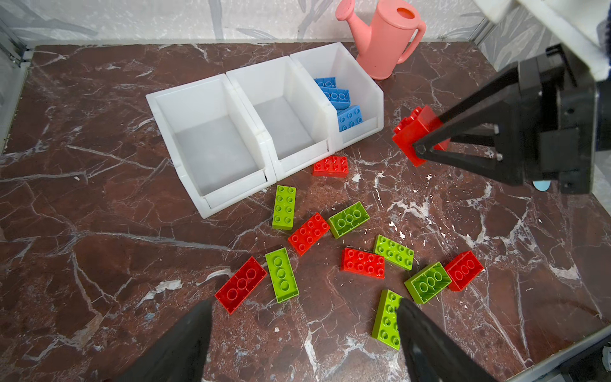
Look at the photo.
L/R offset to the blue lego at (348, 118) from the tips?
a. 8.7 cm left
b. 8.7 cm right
b.
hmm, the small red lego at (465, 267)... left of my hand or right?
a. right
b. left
a.
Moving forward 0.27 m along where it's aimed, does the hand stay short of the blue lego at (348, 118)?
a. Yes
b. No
a.
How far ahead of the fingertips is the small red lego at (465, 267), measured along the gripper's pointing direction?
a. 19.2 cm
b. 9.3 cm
a.
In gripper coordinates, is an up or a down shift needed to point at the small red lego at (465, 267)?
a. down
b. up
a.
